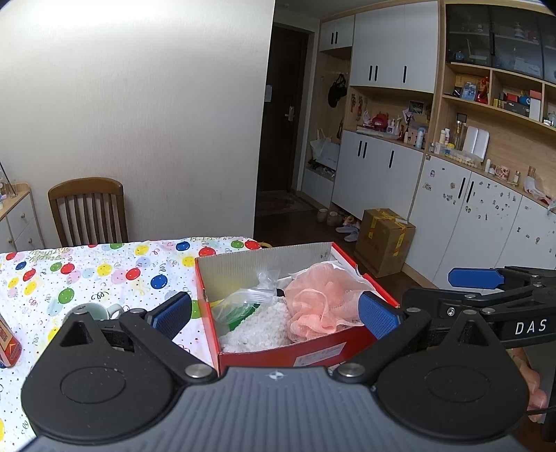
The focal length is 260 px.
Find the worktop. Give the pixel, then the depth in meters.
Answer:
(104, 271), 0.490 meters

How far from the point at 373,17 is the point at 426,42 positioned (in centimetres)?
67.1

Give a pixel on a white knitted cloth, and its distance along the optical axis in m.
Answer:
[259,330], 0.326 m

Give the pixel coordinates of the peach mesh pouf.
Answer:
[321, 301]

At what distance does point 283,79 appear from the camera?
8.509 feet

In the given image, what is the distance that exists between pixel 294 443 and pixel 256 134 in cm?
134.9

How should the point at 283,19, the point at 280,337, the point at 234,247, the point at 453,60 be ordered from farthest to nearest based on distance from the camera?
the point at 283,19
the point at 453,60
the point at 234,247
the point at 280,337

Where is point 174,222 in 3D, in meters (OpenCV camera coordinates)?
(-0.528, -0.051, 1.293)

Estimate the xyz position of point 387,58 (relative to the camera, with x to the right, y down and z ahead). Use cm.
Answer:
(91.2, -140.5, 162.7)

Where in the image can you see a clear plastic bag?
[243,303]

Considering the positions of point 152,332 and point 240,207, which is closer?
point 152,332

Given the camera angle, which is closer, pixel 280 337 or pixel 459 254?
pixel 280 337

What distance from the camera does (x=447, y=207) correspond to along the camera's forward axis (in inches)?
57.20

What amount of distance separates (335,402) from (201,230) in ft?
4.590

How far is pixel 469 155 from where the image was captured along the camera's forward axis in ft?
4.506

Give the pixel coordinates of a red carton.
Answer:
(7, 342)

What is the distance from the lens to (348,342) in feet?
1.067

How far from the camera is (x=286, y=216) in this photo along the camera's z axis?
2.613 meters

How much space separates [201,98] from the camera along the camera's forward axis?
1.069 metres

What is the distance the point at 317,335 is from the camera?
11.86 inches

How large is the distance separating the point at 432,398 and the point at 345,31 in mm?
2849

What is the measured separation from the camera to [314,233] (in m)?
2.352

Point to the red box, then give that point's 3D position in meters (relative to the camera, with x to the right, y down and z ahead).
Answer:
(288, 353), at (0.016, 0.144, 0.285)
